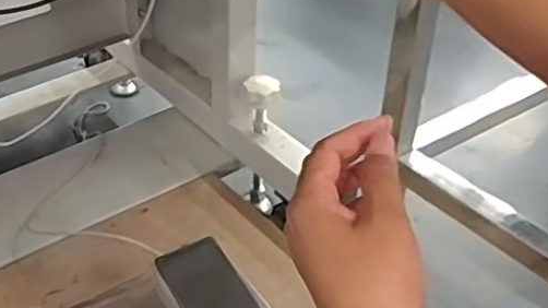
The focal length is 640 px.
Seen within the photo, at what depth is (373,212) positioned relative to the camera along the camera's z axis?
1.143 feet

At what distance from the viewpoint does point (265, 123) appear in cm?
106.5

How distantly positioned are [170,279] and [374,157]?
1.694ft

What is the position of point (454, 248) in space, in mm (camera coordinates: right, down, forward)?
(257, 138, 1067)

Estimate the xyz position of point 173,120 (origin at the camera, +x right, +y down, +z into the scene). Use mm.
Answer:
(-187, -61, 1181)

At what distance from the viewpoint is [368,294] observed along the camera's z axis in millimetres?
331

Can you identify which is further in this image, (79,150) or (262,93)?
(79,150)

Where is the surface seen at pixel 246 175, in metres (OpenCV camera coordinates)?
(-0.050, 0.035, 1.092)

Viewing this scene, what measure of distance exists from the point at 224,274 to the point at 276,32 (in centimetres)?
86.9

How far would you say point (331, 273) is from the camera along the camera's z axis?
1.116 feet

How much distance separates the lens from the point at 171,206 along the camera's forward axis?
39.91 inches

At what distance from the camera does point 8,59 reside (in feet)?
3.532

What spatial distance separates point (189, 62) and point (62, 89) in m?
0.268

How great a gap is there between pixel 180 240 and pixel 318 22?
0.789 m

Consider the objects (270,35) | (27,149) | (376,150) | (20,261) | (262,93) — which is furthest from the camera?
(270,35)

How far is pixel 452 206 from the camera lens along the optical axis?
79.8 cm

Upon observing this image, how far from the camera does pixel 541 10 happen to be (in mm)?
315

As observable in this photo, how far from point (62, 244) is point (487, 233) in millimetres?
532

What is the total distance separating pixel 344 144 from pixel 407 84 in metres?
0.408

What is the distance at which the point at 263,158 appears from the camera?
103.8cm

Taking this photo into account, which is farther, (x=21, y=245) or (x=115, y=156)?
(x=115, y=156)

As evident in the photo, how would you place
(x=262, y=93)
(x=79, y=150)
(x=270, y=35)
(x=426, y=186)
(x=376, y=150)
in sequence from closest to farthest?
(x=376, y=150)
(x=426, y=186)
(x=262, y=93)
(x=79, y=150)
(x=270, y=35)

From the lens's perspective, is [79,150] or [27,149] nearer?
[79,150]
